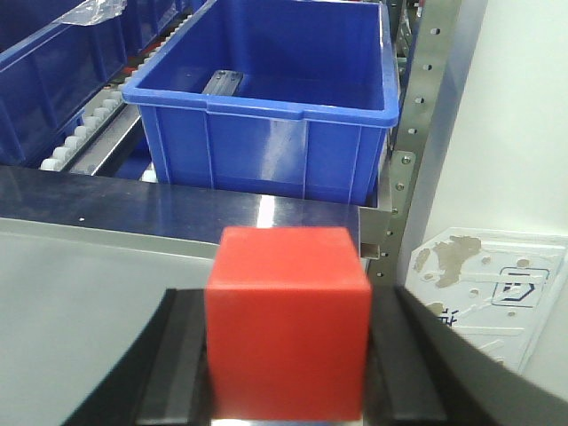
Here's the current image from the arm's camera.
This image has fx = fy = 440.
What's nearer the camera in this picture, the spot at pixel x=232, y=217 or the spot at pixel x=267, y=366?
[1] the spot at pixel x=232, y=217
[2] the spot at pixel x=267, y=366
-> 2
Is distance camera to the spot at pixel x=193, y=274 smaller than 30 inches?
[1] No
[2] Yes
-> 2
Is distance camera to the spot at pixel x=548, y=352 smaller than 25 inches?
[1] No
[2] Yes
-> 1
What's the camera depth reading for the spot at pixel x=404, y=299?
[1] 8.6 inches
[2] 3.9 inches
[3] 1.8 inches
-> 2
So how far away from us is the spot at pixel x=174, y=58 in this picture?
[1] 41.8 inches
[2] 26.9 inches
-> 2
